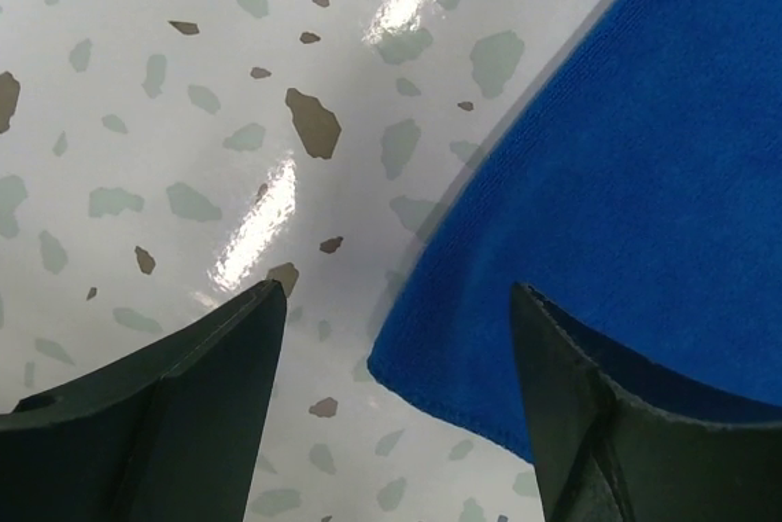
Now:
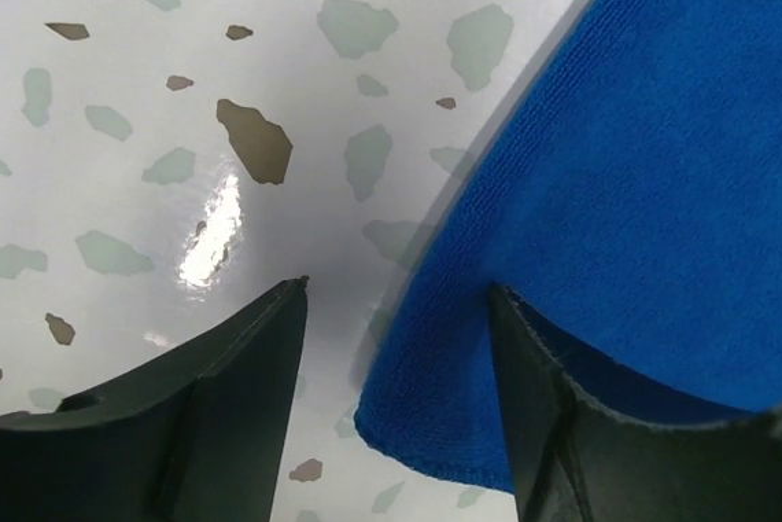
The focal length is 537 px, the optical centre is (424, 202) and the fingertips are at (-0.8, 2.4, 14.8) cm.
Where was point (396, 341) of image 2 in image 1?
[407, 296]
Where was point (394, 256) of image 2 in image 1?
[413, 227]
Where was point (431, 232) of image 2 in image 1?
[445, 211]
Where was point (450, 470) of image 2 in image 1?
[442, 410]
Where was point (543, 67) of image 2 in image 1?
[545, 84]
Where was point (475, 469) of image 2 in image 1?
[463, 413]
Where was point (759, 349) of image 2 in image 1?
[723, 344]
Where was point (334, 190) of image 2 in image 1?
[370, 168]
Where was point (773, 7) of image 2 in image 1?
[736, 50]
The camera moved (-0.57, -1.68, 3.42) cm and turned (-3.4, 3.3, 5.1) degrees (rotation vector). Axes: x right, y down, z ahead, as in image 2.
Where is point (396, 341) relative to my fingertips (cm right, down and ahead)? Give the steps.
Match in image 1: (407, 296)
Lens distortion: small
Corrected for the turn = (407, 296) rotated by (3.4, -3.3, -5.1) degrees = (383, 266)
Shift in y = 266 − 341 = -75 px
Pixels from centre = 266 − 202 = 64 px
Depth = (focal length × move down − pixels from centre × move ahead) ÷ shift = (537 × (-1.68) − 64 × 3.42) ÷ (-75) = (-902.16 − 218.88) ÷ (-75) = -1121.04 ÷ (-75) = 14.9 cm
Right of the camera = (x − centre x) × depth ÷ focal length = (396 − 424) × 14.9 ÷ 537 = -0.8 cm
Down from the camera = (y − centre y) × depth ÷ focal length = (341 − 202) × 14.9 ÷ 537 = 3.9 cm
Offset = (right, down, depth) − fingertips = (-0.8, 3.9, 14.9) − (-0.8, 2.4, 14.8) = (0.0, 1.5, 0.1) cm
Between the fingers? maybe
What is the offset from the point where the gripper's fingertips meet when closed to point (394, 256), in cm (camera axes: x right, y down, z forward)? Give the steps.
Match in image 1: (413, 227)
Lens distortion: small
Corrected for the turn = (413, 227) rotated by (3.4, -3.3, -5.1) degrees = (383, 197)
Shift in y = 197 − 256 = -59 px
Pixels from centre = 197 − 202 = -5 px
Depth = (focal length × move down − pixels from centre × move ahead) ÷ shift = (537 × (-1.68) − (-5) × 3.42) ÷ (-59) = (-902.16 − (-17.1)) ÷ (-59) = -885.06 ÷ (-59) = 15.0 cm
Right of the camera = (x − centre x) × depth ÷ focal length = (394 − 424) × 15.0 ÷ 537 = -0.8 cm
Down from the camera = (y − centre y) × depth ÷ focal length = (256 − 202) × 15.0 ÷ 537 = 1.5 cm
Offset = (right, down, depth) − fingertips = (-0.8, 1.5, 15.0) − (-0.8, 2.4, 14.8) = (0.0, -0.9, 0.2) cm
Between the fingers? maybe
